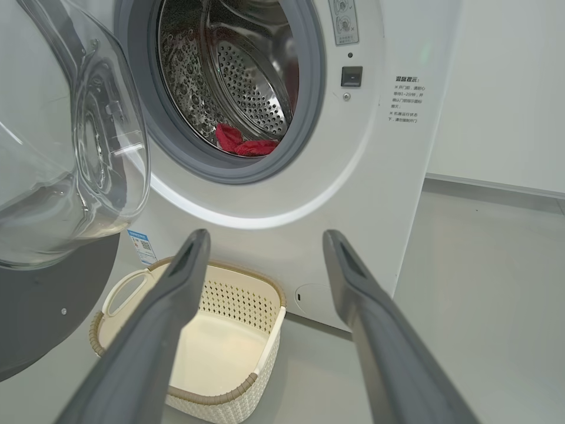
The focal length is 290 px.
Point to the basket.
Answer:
(232,383)

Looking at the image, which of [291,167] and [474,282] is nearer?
[291,167]

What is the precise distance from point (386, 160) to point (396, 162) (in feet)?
0.037

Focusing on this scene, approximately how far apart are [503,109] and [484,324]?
530 mm

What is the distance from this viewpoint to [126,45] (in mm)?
376

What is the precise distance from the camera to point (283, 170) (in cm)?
40.8

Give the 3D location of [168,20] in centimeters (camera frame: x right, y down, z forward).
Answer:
(-18.8, -31.5, 45.3)

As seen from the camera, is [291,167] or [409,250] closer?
[291,167]

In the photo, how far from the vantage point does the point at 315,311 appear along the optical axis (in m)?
0.526

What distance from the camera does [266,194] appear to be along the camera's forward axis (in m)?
0.440

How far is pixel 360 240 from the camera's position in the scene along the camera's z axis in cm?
40.3

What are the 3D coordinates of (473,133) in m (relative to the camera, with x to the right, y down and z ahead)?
(0.507, -0.209, 0.810)

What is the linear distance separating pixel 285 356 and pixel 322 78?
44.5cm

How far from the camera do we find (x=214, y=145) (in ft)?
1.719

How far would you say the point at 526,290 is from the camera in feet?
2.080

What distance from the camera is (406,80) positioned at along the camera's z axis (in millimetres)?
282

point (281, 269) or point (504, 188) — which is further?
point (504, 188)

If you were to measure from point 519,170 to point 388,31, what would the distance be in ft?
2.551
